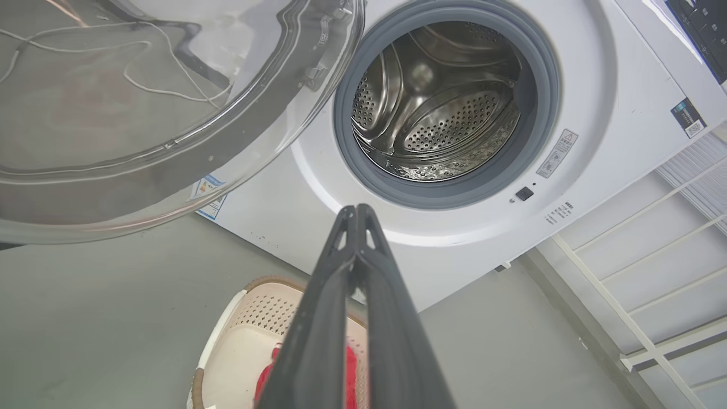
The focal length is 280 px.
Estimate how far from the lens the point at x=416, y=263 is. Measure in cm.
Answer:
59.8 cm
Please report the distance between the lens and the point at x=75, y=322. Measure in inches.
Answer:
15.5 in
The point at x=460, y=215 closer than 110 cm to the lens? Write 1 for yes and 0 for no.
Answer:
1
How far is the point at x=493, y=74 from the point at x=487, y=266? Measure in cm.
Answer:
47.4 cm
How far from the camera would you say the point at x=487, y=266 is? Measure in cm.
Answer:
57.6 cm
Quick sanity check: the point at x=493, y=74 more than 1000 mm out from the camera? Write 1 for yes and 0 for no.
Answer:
0
